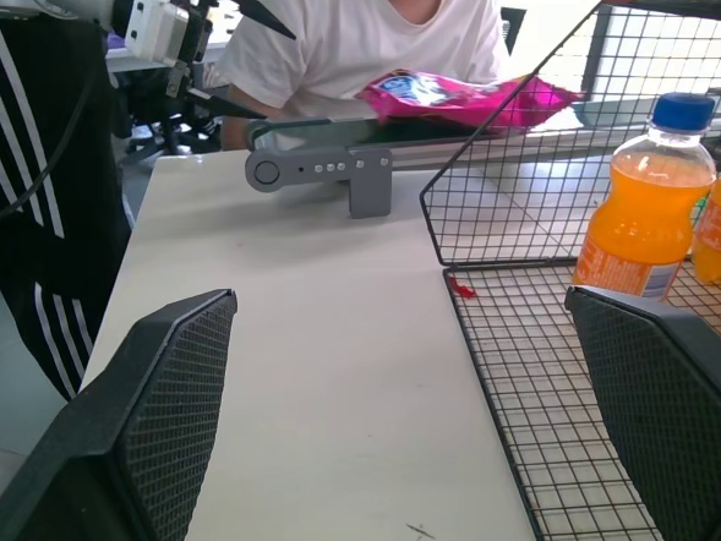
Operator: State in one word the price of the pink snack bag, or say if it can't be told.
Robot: Unknown
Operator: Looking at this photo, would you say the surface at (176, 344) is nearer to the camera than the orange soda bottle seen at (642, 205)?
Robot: yes
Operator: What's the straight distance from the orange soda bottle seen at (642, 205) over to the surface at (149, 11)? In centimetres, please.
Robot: 36.6cm
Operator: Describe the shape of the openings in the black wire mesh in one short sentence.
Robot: The openings in the mesh are roughly square.
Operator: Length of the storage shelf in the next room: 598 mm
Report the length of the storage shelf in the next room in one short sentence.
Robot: The storage shelf in the next room is 598 mm long.
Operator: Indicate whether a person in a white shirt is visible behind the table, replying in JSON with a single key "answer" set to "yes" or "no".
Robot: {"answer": "yes"}
